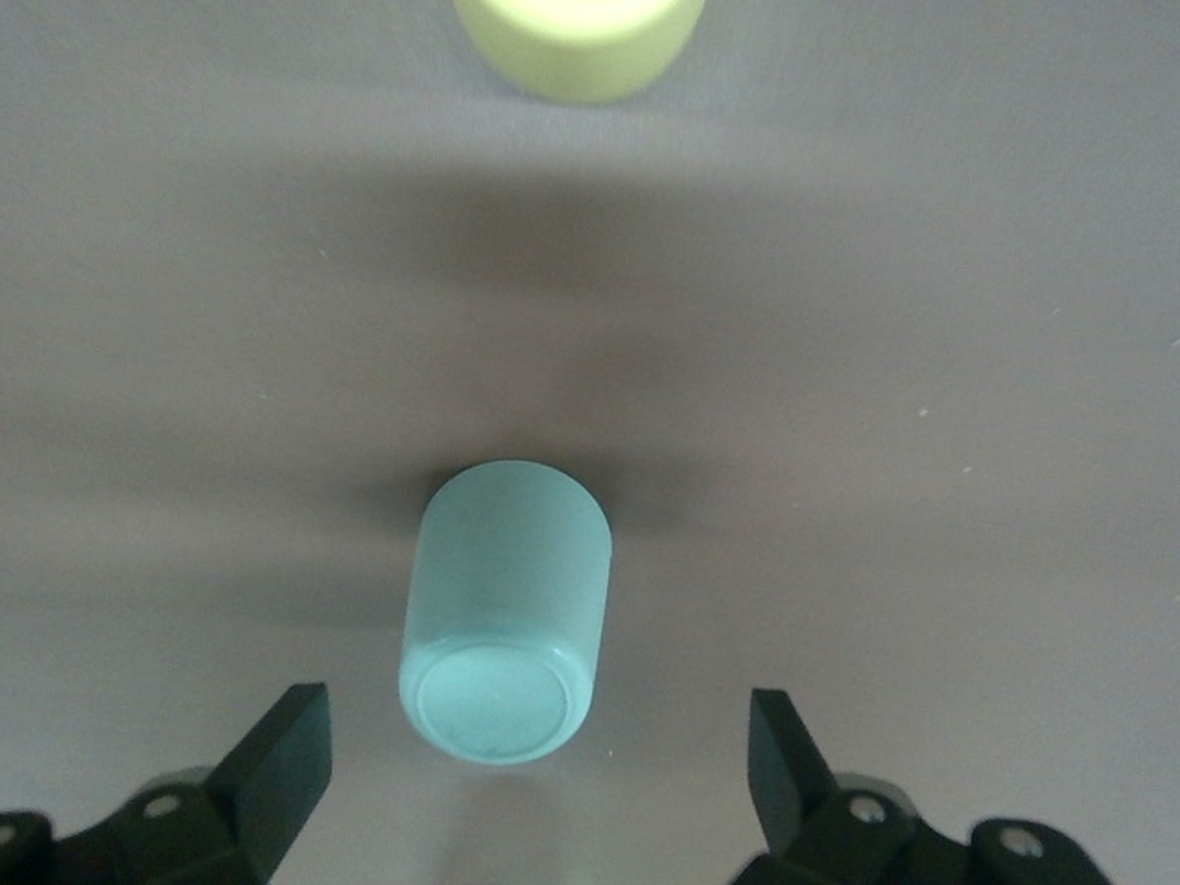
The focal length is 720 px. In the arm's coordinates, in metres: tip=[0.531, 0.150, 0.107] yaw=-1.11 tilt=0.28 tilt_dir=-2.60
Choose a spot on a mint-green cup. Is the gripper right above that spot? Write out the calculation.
Mint-green cup: pixel (507, 609)
Going straight down, the gripper lands at: (551, 586)
Error right in the picture ≈ -0.013 m
Error up in the picture ≈ 0.000 m
Picture right, in the arm's axes = (cos(yaw), sin(yaw)) = (cos(-1.11), sin(-1.11)) = (0.445, -0.896)
Picture up, in the arm's axes = (-sin(yaw), cos(yaw)) = (0.896, 0.445)
Move = error right · picture right + error up · picture up = -0.013 · (0.445, -0.896) + 0.000 · (0.896, 0.445) = (-0.006, 0.012) m
New position = tip + move = (0.531, 0.150) + (-0.006, 0.012) = (0.525, 0.162) m
Distance to move = √((-0.006)² + 0.012²) = 0.013 m
Lined up (within 0.02 m)? 0.013 < 0.02, so yes
